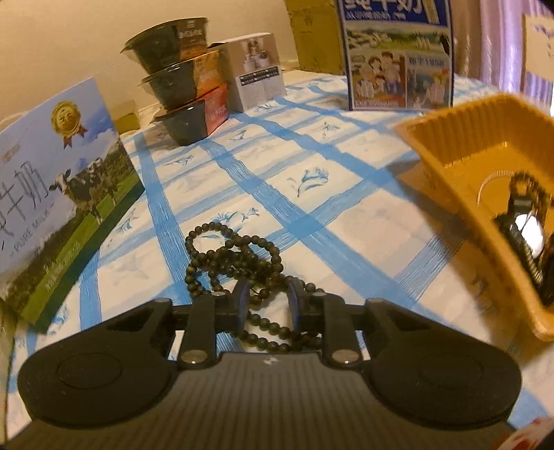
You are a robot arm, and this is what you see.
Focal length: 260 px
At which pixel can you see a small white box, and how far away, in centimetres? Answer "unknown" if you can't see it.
(x=258, y=72), 54.8 cm
